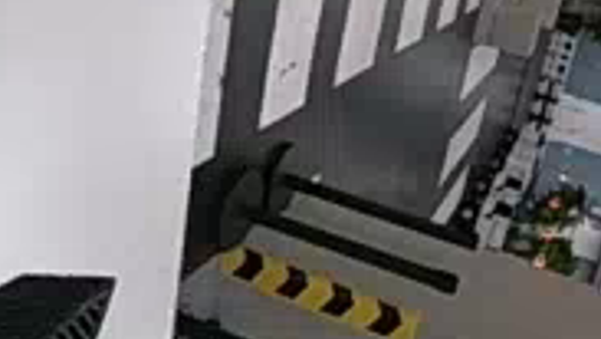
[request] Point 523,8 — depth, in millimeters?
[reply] 6807 millimeters
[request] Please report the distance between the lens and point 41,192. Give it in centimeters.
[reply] 56 centimeters
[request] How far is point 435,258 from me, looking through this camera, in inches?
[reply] 125 inches
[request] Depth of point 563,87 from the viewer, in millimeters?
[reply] 14681 millimeters
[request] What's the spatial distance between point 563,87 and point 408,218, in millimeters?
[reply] 12986 millimeters
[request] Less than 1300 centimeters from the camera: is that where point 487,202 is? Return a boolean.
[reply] true
